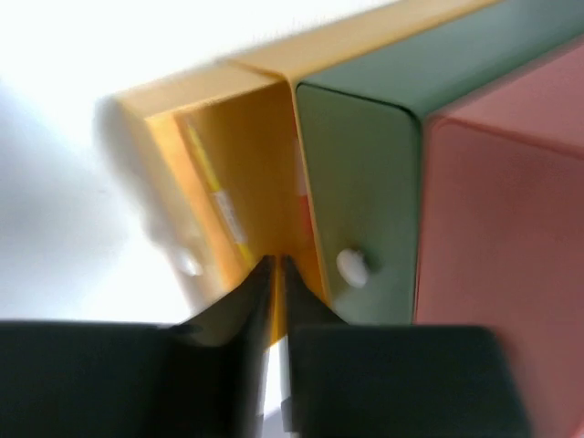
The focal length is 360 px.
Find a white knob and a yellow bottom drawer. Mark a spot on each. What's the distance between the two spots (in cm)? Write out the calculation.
White knob: at (351, 265), depth ≈ 18.8 cm
Yellow bottom drawer: at (246, 164), depth ≈ 25.3 cm
Gap across the image ≈ 9.0 cm
Depth gap = 25.3 - 18.8 = 6.5 cm
Distance = sqrt(gap across the image^2 + depth gap^2) = sqrt(9.0^2 + 6.5^2) = 11.1 cm
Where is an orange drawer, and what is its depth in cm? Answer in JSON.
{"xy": [502, 237], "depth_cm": 10.9}
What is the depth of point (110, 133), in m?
0.20
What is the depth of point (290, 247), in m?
0.31
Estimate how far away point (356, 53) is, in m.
0.17
